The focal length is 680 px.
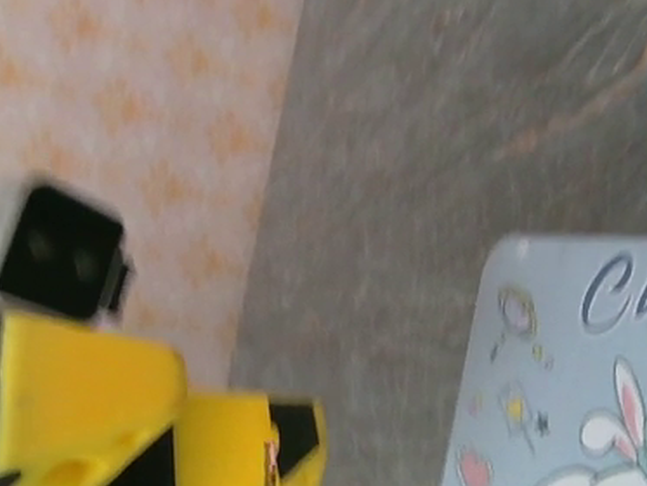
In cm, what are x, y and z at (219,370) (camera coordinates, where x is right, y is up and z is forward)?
(-11.8, -14.4, 75.5)

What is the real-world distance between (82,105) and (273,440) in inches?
23.29

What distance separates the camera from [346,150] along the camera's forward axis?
1.790 feet

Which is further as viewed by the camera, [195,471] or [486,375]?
[486,375]

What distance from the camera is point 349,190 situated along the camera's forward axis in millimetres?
524

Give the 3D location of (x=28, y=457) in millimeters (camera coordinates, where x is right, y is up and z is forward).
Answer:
(-56, -41, 124)

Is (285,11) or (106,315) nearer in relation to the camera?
(106,315)

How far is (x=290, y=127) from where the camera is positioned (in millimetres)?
670

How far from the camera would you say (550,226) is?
324 mm

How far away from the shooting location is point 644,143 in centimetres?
28.7

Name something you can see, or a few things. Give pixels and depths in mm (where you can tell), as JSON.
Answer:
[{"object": "key", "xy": [271, 472]}, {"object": "grey table", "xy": [548, 35], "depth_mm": 356}]

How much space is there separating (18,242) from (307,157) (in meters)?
0.422

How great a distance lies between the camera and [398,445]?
39.5 cm

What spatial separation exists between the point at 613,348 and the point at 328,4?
529 mm

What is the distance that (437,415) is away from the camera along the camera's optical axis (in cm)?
36.8

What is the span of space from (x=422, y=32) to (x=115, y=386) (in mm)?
396

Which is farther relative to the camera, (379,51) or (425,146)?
(379,51)

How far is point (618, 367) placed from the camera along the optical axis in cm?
18.3
